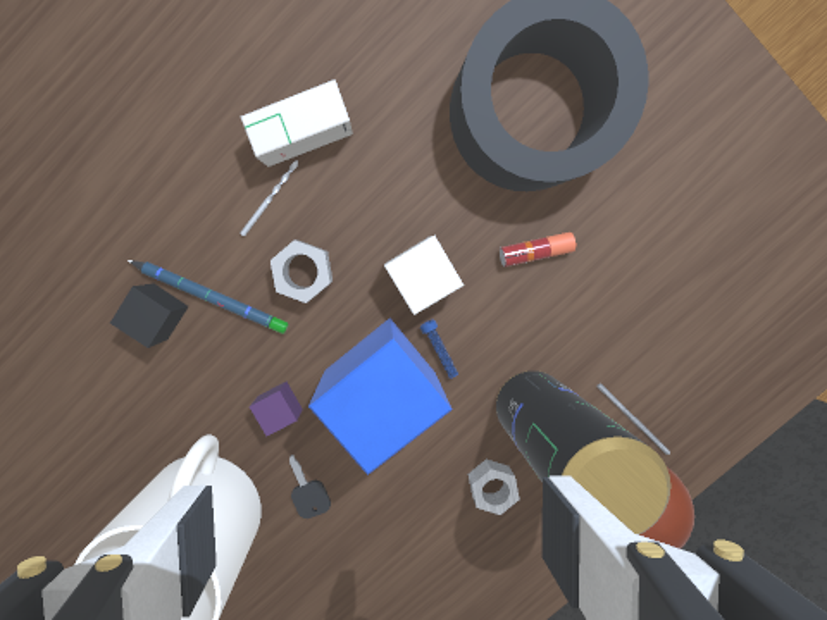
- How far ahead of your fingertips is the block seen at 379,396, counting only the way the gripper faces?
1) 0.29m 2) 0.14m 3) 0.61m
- 2
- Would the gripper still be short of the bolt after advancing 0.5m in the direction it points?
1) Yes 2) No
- 2
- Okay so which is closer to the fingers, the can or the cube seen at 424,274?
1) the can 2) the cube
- 1
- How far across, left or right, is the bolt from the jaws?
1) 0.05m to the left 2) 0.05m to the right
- 2
